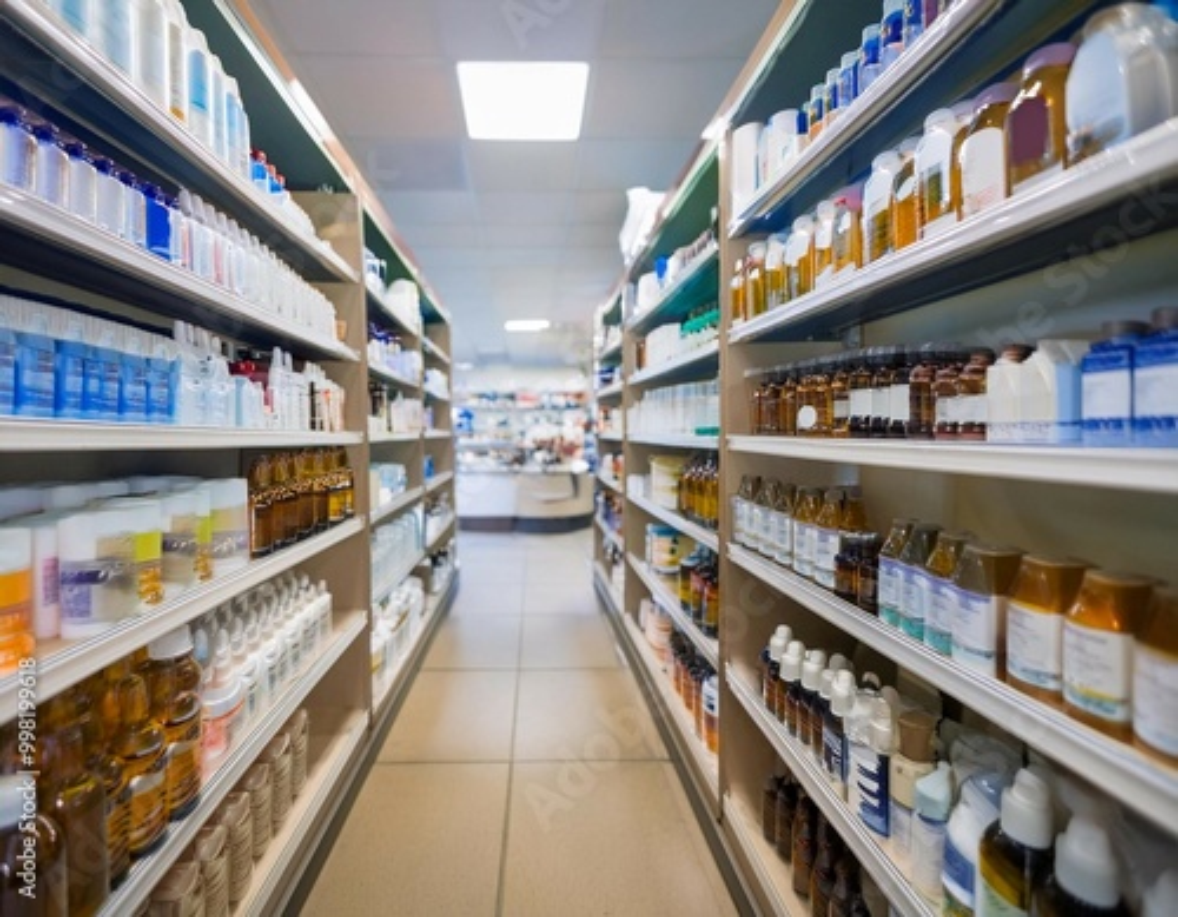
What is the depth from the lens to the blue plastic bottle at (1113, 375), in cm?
67.0
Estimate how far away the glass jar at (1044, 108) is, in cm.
74.2
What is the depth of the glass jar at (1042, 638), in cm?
77.3
